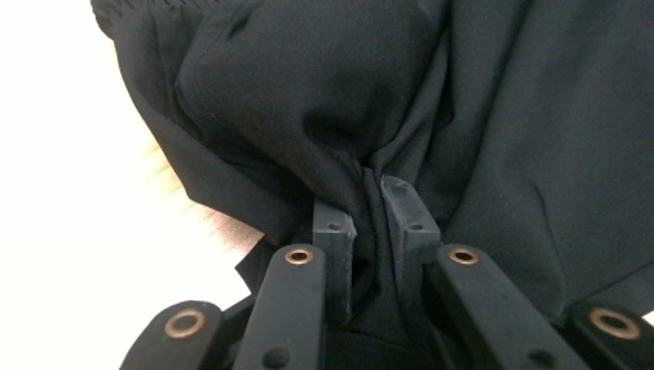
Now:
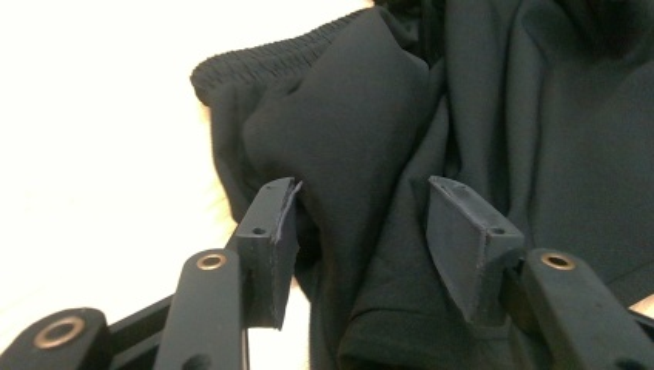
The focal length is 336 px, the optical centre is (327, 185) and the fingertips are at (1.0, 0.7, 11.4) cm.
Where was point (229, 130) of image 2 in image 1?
[148, 79]
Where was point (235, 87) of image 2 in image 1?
[153, 15]
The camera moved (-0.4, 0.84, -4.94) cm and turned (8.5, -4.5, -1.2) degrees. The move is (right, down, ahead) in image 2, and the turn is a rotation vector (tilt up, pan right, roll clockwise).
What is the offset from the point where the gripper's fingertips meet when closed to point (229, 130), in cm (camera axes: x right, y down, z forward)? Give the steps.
Same point in image 1: (148, 79)
Lens distortion: small
Corrected for the turn = (148, 79) rotated by (-8.5, 4.5, 1.2) degrees = (188, 131)
Shift in x = 188 - 229 = -41 px
Pixels from centre = 188 - 327 = -139 px
Depth = (focal length * move right - pixels from centre * move ahead) / shift = (336 * (-0.4) - (-139) * (-4.94)) / (-41) = (-134.4 - 686.66) / (-41) = -821.06 / (-41) = 20.0 cm
Right of the camera = (x - centre x) * depth / focal length = (229 - 327) * 20.0 / 336 = -5.8 cm
Down from the camera = (y - centre y) * depth / focal length = (130 - 185) * 20.0 / 336 = -3.3 cm
Offset = (right, down, depth) - fingertips = (-5.8, -3.3, 20.0) - (1.0, 0.7, 11.4) = (-6.8, -4.0, 8.6) cm
Between the fingers? no
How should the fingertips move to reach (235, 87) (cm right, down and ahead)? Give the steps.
Same point in image 1: (153, 15)
Lens distortion: small
Corrected for the turn = (153, 15) rotated by (-8.5, 4.5, 1.2) degrees = (197, 75)
Shift in x = 197 - 235 = -38 px
Pixels from centre = 197 - 327 = -130 px
Depth = (focal length * move right - pixels from centre * move ahead) / shift = (336 * (-0.4) - (-130) * (-4.94)) / (-38) = (-134.4 - 642.2) / (-38) = -776.6 / (-38) = 20.4 cm
Right of the camera = (x - centre x) * depth / focal length = (235 - 327) * 20.4 / 336 = -5.6 cm
Down from the camera = (y - centre y) * depth / focal length = (87 - 185) * 20.4 / 336 = -5.9 cm
Offset = (right, down, depth) - fingertips = (-5.6, -5.9, 20.4) - (1.0, 0.7, 11.4) = (-6.6, -6.6, 9.0) cm
Between the fingers? no
